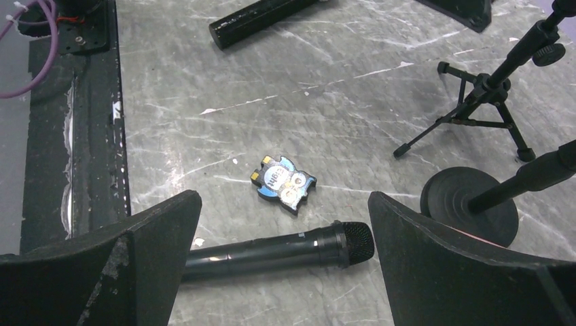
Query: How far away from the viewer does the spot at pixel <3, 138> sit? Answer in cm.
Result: 38.3
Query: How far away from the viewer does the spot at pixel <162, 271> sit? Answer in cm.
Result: 11.0
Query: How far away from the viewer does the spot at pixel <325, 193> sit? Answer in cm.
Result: 36.2
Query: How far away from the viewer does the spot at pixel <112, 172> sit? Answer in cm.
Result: 37.0
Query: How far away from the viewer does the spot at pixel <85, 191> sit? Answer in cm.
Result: 35.6
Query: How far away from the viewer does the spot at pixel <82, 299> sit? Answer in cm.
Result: 7.0
